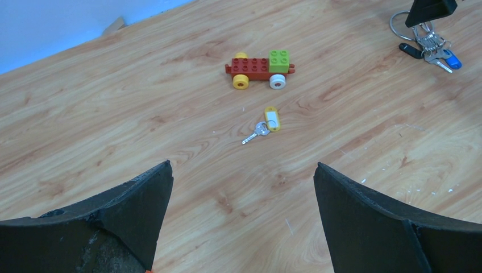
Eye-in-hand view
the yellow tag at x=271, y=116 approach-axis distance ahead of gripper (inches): 8.1
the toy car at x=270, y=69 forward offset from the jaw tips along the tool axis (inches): 10.4
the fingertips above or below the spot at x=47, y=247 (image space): above
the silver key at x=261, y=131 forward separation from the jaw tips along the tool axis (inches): 7.1
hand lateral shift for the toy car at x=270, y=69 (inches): 1.6 to the right
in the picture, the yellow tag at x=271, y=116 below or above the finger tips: above
